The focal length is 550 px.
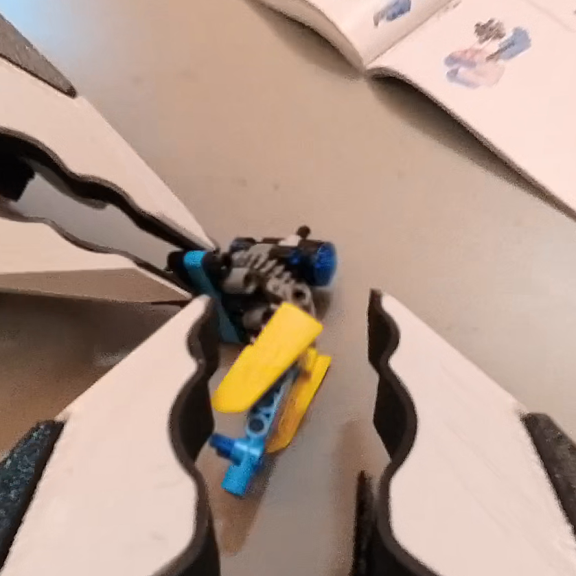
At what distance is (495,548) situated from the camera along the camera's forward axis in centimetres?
6.6

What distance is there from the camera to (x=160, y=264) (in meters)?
0.242

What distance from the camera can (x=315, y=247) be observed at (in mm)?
192

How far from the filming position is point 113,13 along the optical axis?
34.9 cm

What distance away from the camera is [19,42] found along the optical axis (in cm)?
18.4

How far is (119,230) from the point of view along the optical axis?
26.0 cm

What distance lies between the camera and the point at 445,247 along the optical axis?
209 mm

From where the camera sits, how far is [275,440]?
17.8cm
